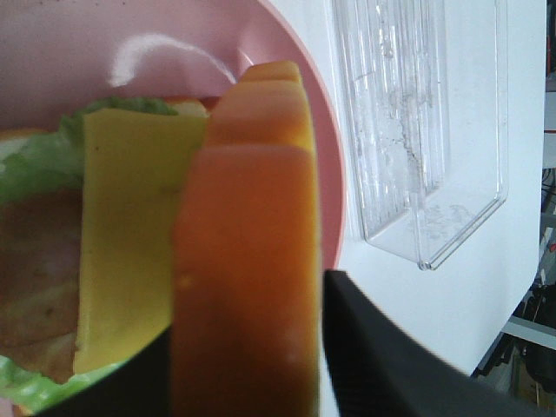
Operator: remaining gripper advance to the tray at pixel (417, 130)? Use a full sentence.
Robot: Depth-wise, along the approach, the tray at pixel (417, 130) lies in front of the fingers by 8.9 inches.
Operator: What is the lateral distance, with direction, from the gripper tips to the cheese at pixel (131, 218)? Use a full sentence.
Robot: The lateral shift required before the jaws line up with the cheese at pixel (131, 218) is 1.9 inches left.
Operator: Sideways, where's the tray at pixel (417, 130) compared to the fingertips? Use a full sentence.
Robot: The left/right displacement of the tray at pixel (417, 130) relative to the tool tip is 4.5 inches right.
